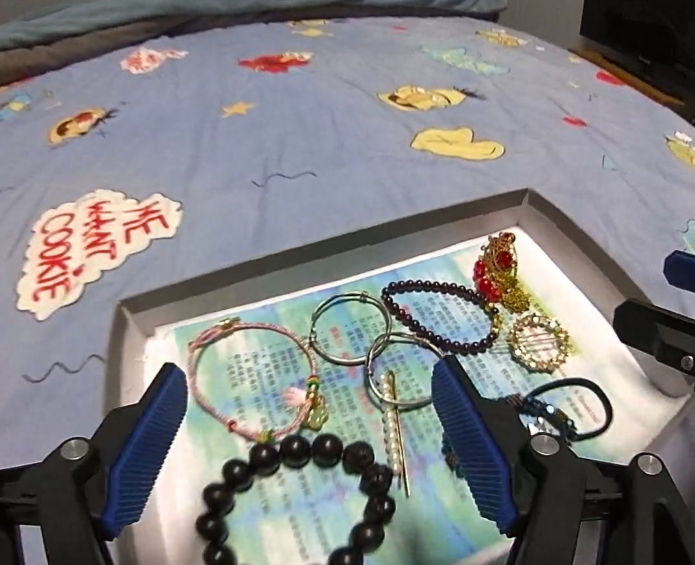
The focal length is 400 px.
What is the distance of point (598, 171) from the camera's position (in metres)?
0.368

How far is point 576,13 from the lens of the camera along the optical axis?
126.4 cm

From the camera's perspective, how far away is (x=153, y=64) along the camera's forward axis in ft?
2.040

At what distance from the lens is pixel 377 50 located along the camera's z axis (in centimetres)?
65.3

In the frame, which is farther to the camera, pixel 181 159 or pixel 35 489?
pixel 181 159

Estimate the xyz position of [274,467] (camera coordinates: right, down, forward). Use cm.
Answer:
(-3.2, 8.6, 17.0)

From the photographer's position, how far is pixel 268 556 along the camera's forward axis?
143 millimetres

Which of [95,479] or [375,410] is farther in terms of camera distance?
[375,410]

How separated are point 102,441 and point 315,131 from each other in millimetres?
389

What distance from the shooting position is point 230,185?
33.6 cm

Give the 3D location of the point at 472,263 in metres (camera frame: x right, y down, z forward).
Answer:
(0.086, -0.012, 0.264)

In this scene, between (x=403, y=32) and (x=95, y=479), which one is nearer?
(x=95, y=479)

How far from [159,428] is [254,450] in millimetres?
90

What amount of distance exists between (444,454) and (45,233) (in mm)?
358

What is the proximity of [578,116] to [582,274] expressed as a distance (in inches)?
14.71

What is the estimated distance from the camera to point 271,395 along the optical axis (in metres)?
0.202

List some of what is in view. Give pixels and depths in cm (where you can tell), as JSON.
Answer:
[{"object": "shallow grey box", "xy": [119, 353], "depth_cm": 19.0}, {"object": "black bead bracelet", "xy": [299, 517]}, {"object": "blue cartoon-print bedspread", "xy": [245, 126], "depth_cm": 42.0}, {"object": "dark purple bead bracelet", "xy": [442, 316]}, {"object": "dark screen", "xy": [657, 16]}, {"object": "pearl pin", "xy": [392, 432], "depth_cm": 18.6}]

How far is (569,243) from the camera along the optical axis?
9.78 inches
